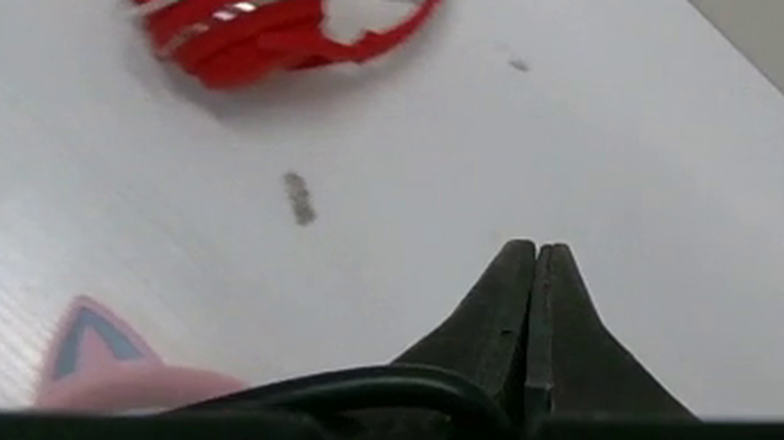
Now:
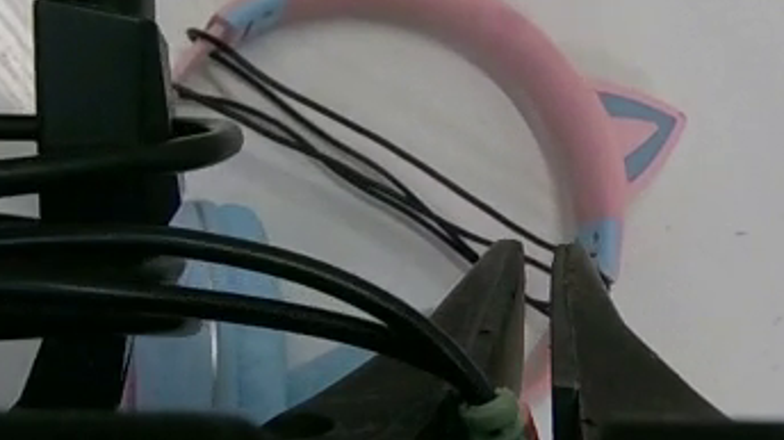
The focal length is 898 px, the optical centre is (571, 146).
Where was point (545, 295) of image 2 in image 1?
on the gripper
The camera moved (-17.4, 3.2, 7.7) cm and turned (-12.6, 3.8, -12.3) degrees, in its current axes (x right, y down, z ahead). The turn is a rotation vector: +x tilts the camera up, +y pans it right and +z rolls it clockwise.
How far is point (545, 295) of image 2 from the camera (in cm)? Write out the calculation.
Match in image 1: it moves with the camera, so can't triangulate
Depth ≈ 11.5 cm
